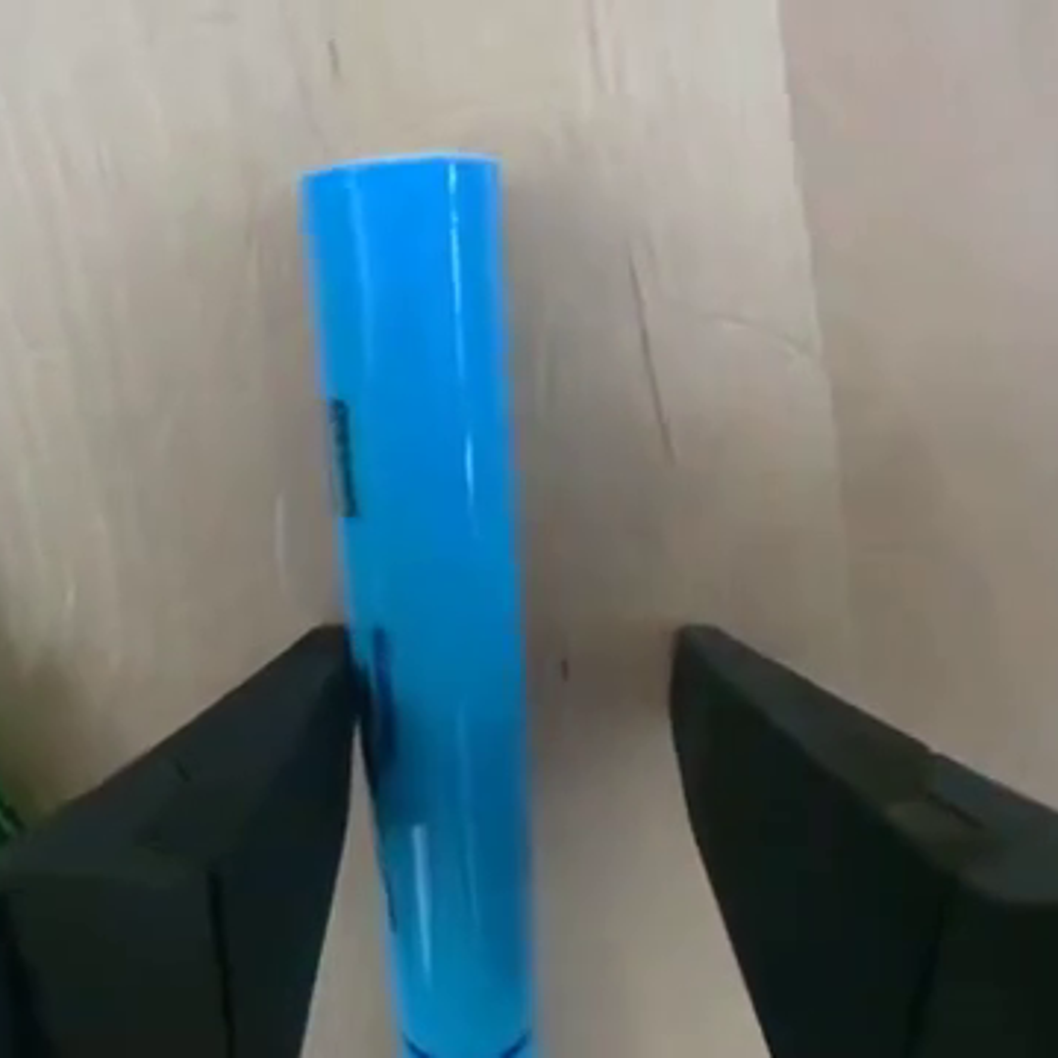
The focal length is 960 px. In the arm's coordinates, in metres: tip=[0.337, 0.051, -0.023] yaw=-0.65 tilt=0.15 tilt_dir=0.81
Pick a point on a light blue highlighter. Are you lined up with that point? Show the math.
Light blue highlighter: pixel (418, 559)
Spot straight below the gripper: (527, 693)
Error right in the picture ≈ -0.012 m
Error up in the picture ≈ 0.022 m
Picture right, in the arm's axes = (cos(yaw), sin(yaw)) = (cos(-0.65), sin(-0.65)) = (0.796, -0.605)
Picture up, in the arm's axes = (-sin(yaw), cos(yaw)) = (0.605, 0.796)
Move = error right × picture right + error up × picture up = -0.012 × (0.796, -0.605) + 0.022 × (0.605, 0.796) = (0.004, 0.025) m
New position = tip + move = (0.337, 0.051) + (0.004, 0.025) = (0.341, 0.076) m
Length of the move = √(0.004² + 0.025²) = 0.025 m
Lined up (within 0.02 m)? 0.025 ≥ 0.02, so no
